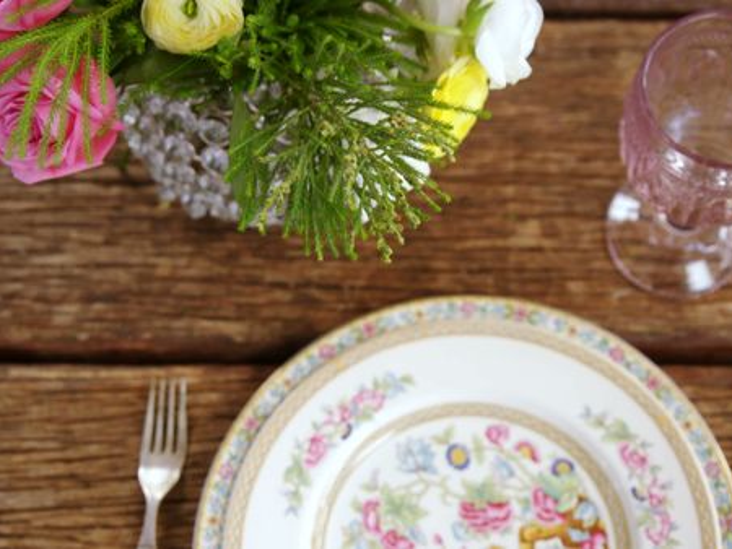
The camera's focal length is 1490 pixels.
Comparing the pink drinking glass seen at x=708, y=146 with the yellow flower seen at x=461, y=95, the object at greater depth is the pink drinking glass.
